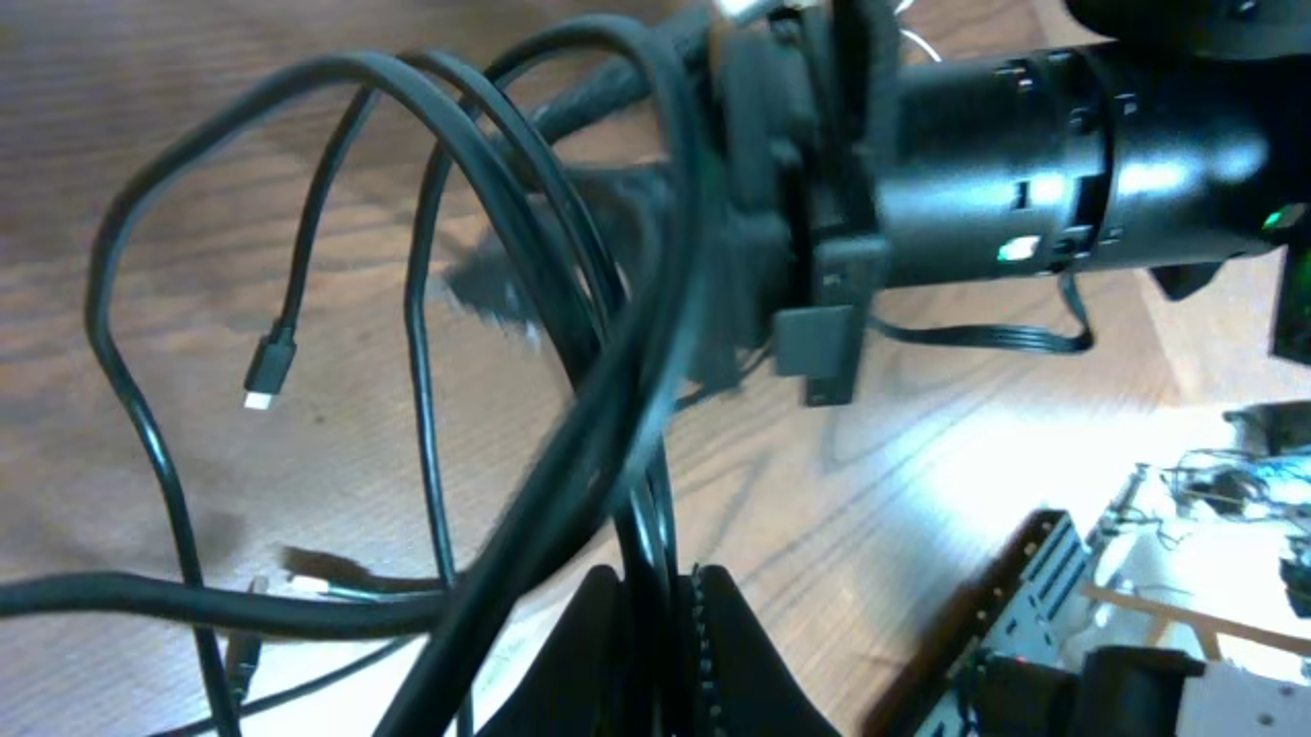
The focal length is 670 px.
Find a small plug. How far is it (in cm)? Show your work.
Location: (271, 361)
Edge pixels: (252, 408), (284, 328)
Apparent size = √((284 - 252)² + (408 - 328)²) = 86 px
Physical size ≈ 3.6 cm
Depth = focal length × physical size / apparent size = 670 × 3.6 / 86 = 28.0 cm
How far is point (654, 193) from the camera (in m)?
0.14
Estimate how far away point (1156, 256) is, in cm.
15.8
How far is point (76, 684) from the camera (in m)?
0.23
